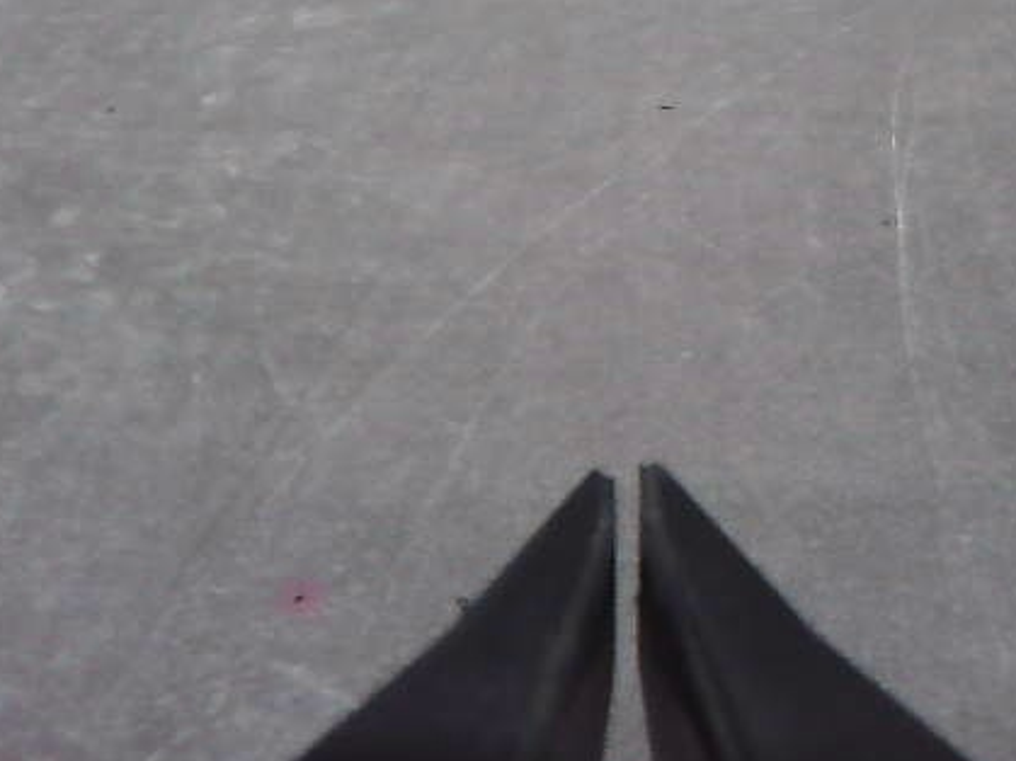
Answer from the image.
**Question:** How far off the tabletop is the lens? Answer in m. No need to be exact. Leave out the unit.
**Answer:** 0.21

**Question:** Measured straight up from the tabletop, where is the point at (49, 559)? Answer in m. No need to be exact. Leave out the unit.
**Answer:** 0.00

